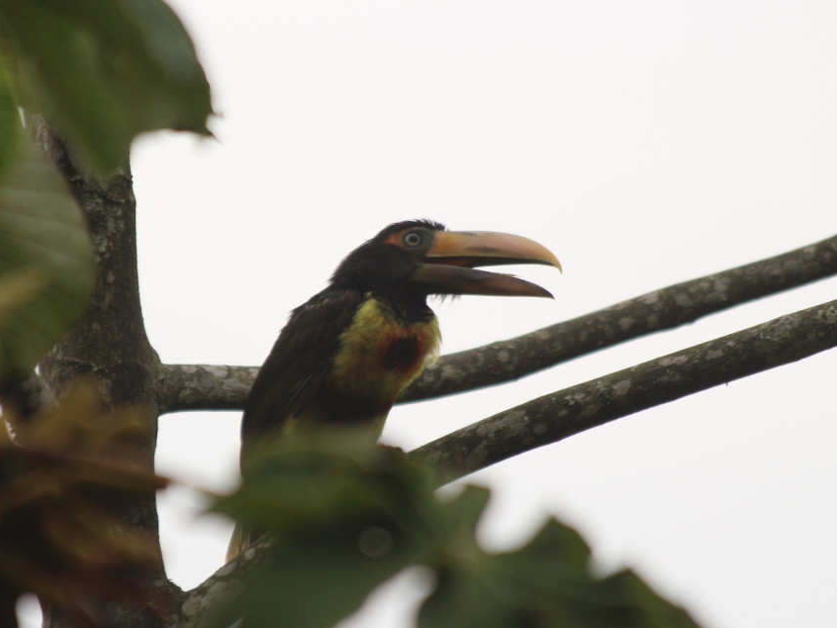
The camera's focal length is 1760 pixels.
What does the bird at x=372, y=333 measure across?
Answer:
approximately 0.10 m
